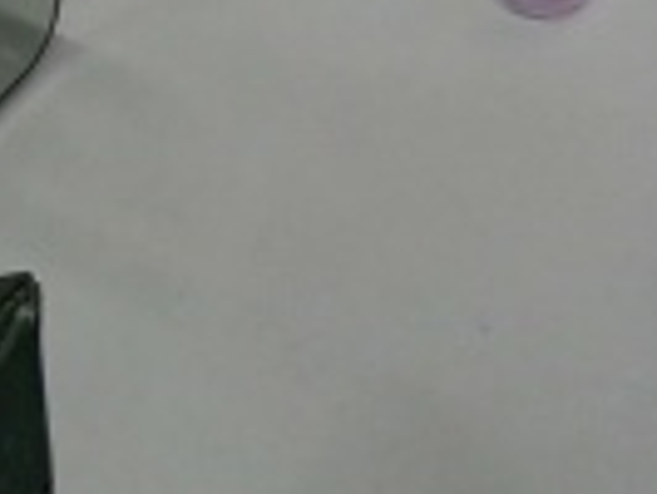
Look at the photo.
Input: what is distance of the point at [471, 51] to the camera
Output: 18.5 cm, roughly.
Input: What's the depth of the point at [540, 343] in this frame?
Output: The camera is 15.3 cm from the point at [540, 343].
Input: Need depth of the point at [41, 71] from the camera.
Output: It's 18.8 cm away.
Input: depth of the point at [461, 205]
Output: Depth: 16.7 cm.
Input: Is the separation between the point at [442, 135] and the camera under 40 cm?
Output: Yes
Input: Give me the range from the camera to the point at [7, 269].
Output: About 16.5 cm.
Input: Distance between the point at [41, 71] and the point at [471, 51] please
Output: It comes to 7.4 cm.
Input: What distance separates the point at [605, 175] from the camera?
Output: Its depth is about 16.9 cm.
